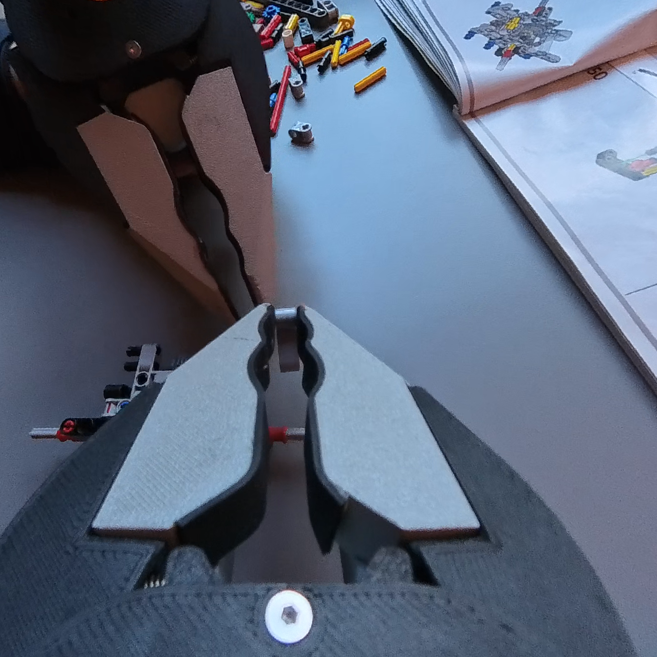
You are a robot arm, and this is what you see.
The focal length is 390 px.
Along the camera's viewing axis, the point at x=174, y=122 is 17.6 centimeters out.
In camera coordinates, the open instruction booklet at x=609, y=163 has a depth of 20.5 centimeters.
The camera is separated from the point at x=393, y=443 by 8.1 centimeters.
